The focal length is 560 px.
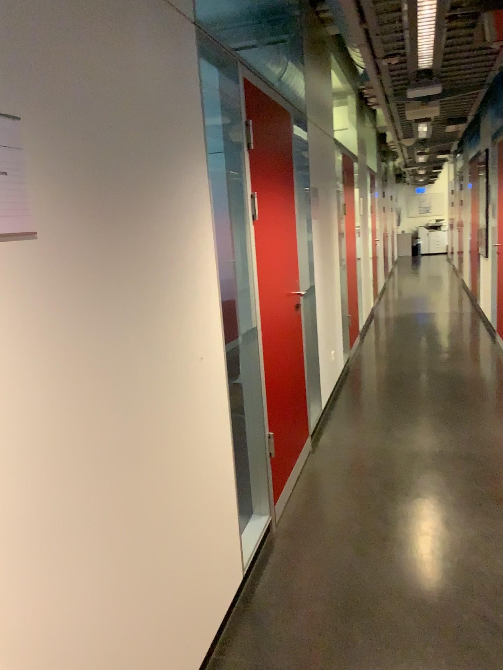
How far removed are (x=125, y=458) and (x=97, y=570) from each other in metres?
0.27

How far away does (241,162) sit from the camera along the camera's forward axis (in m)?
2.53

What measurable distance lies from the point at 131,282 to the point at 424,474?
7.78ft

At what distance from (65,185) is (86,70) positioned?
0.97 feet

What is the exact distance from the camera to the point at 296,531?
106 inches

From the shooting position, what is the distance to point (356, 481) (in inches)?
124

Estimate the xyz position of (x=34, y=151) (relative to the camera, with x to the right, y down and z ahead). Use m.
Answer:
(-0.42, -0.34, 1.07)

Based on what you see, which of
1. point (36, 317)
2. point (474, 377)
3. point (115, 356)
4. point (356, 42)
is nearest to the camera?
point (36, 317)

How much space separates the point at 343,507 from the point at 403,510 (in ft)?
0.99

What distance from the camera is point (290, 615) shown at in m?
2.12

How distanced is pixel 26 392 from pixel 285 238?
2345 mm

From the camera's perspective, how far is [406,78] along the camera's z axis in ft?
11.7

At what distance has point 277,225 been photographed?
9.86 feet

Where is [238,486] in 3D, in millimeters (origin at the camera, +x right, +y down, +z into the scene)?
(-54, 712, 2492)

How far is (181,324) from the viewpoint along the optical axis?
1745 millimetres

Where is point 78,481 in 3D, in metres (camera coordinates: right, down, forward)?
(-0.37, 0.33, 1.21)

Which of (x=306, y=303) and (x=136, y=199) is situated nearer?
(x=136, y=199)

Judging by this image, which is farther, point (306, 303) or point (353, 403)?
point (353, 403)

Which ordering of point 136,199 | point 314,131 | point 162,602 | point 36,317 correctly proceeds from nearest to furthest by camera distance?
point 36,317 < point 136,199 < point 162,602 < point 314,131

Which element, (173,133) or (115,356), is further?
(173,133)

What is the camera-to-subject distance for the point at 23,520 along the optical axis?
3.38 ft

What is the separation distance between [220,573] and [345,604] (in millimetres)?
514

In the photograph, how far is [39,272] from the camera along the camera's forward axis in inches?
42.9
